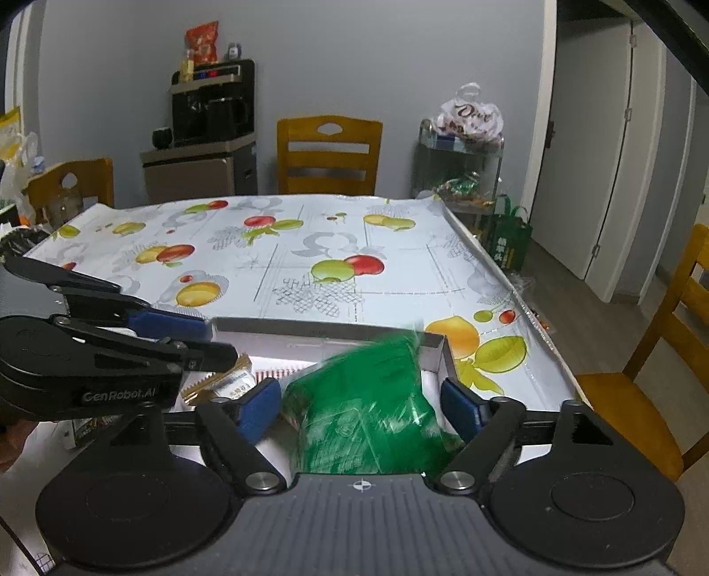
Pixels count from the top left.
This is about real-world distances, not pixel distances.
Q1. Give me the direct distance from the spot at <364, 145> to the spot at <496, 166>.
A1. 0.56 m

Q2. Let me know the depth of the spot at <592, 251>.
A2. 1.91 m

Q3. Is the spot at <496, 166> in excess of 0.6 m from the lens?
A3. yes

